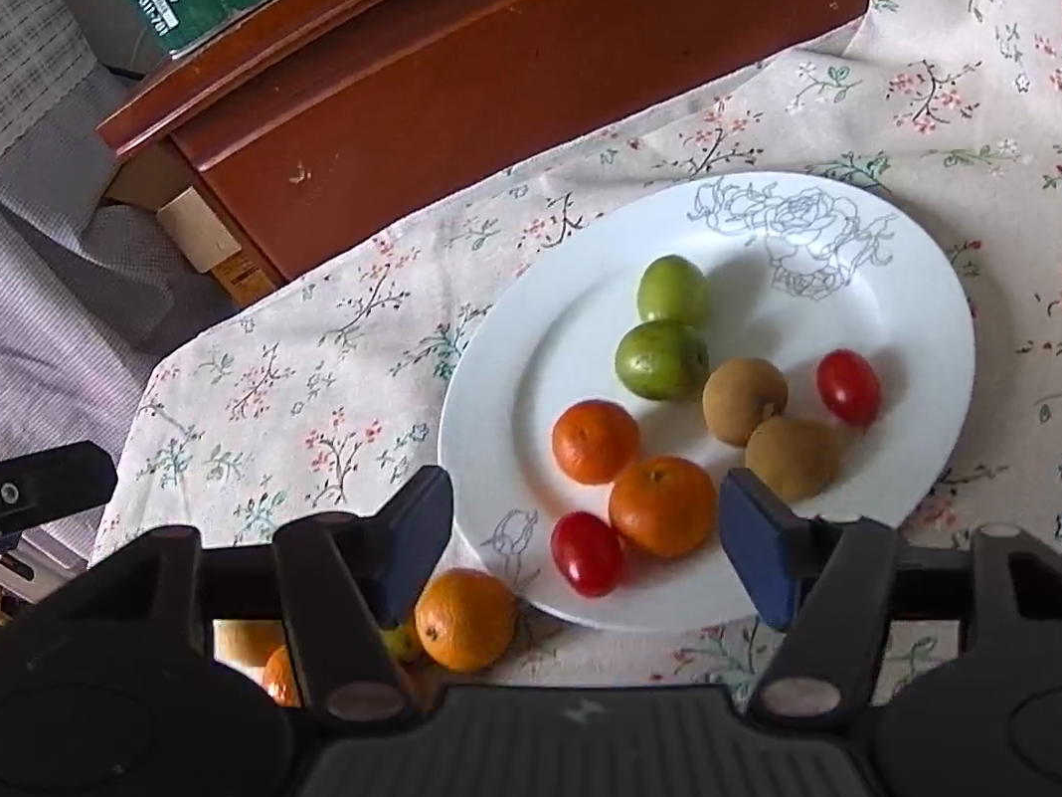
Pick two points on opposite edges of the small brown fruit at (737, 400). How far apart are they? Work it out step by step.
Actual size ≈ 2.9 cm
Edge pixels: (708, 426), (775, 368)
Size in the image = √((775 - 708)² + (426 - 368)²) = 89 px
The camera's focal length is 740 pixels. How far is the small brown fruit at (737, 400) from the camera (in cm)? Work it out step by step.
Distance = focal length · actual size / size in the image = 740 · 2.9 / 89 = 24.1 cm
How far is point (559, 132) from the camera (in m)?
0.408
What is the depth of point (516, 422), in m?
0.289
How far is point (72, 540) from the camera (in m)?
0.580
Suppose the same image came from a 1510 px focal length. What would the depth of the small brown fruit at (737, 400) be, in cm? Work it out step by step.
Distance = focal length · actual size / size in the image = 1510 · 2.9 / 89 = 49.2 cm
